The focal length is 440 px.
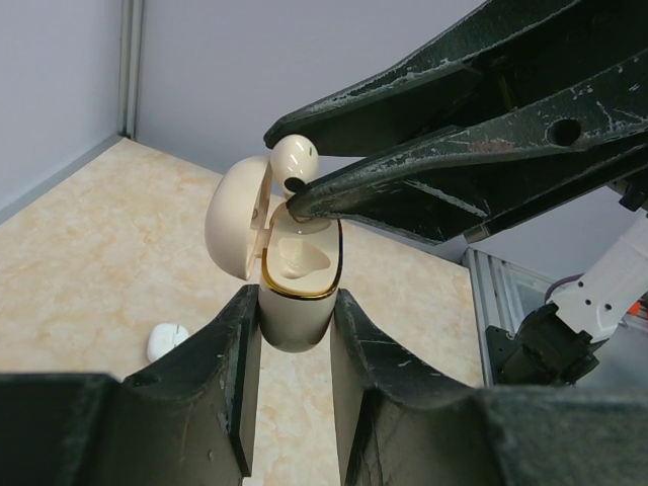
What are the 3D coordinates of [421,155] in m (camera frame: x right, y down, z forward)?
(0.028, -0.026, 0.131)

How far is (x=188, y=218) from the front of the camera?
69.8 centimetres

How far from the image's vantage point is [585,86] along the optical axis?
0.128m

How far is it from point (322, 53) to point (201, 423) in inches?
29.94

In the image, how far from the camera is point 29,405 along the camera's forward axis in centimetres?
3.1

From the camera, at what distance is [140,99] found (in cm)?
83.8

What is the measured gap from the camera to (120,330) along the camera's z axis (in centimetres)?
50.4

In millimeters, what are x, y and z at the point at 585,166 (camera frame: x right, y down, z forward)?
(83, -24, 145)

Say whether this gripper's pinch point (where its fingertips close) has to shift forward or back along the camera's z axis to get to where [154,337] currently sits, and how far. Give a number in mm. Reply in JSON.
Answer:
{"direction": "forward", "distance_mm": 342}

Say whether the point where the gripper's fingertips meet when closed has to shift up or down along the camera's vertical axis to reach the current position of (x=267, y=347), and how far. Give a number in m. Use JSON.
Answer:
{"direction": "down", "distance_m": 0.115}

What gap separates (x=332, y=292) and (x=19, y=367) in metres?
0.460

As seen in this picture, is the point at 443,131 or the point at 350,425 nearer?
the point at 350,425

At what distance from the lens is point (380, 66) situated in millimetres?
732

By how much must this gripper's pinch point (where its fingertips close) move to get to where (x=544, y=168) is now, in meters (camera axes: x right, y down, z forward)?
(0.084, -0.044, 0.003)

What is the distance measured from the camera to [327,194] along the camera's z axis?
129 mm

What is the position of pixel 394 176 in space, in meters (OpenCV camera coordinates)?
(0.021, -0.020, 0.131)

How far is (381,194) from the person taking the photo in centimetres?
15.0

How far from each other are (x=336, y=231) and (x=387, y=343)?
46mm

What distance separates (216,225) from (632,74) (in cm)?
12.1

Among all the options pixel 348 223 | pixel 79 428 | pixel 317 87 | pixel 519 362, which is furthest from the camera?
pixel 348 223

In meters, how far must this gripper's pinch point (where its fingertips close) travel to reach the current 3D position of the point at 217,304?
0.460

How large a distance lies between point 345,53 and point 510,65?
0.637 m

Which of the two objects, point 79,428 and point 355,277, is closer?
point 79,428

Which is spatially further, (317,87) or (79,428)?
(317,87)

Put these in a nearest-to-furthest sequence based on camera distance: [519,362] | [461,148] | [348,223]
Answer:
[461,148], [519,362], [348,223]

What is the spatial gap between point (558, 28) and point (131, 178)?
2.340 feet

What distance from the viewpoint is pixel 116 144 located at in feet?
2.595
